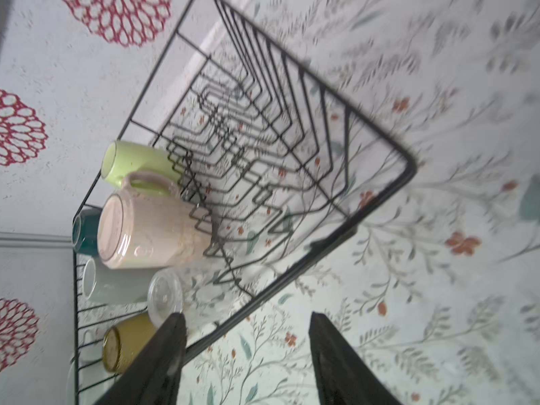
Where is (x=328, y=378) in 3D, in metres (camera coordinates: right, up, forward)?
(0.019, -0.057, 0.081)

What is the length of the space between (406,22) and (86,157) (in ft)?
2.218

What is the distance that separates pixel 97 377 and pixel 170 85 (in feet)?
1.946

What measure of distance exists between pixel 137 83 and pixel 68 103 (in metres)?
0.144

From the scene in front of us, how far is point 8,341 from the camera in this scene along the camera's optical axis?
53.0 centimetres

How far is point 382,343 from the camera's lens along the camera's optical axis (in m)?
0.212

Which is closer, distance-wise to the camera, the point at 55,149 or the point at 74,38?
the point at 74,38

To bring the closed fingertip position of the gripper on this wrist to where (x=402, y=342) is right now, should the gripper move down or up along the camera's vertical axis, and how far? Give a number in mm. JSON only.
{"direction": "down", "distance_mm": 61}

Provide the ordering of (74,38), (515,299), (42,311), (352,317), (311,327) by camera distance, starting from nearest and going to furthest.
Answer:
1. (311,327)
2. (515,299)
3. (352,317)
4. (74,38)
5. (42,311)

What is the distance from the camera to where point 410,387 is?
197 millimetres

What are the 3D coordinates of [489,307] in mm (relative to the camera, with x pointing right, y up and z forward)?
(156, -70, 181)

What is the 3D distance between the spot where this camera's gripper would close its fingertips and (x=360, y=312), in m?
0.167

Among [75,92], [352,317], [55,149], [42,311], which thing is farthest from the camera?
[42,311]

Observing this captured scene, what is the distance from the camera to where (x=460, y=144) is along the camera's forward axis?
20.3 cm

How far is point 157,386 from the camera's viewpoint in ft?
0.224

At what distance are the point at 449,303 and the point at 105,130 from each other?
659 millimetres

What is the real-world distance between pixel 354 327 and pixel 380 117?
19.5 centimetres

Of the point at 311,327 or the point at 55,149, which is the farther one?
the point at 55,149

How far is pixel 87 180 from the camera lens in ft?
1.920

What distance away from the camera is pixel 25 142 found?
0.442 meters

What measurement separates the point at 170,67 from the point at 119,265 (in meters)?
0.408

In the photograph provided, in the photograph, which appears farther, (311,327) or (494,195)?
(494,195)

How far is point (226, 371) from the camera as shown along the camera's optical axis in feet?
0.976

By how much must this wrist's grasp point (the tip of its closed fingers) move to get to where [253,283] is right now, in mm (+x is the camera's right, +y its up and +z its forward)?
(-12, -50, 199)

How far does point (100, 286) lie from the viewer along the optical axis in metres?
0.282

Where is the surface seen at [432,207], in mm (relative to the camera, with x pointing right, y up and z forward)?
(136, -3, 207)

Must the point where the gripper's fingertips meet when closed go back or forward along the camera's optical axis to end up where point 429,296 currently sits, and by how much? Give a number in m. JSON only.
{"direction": "forward", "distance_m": 0.105}
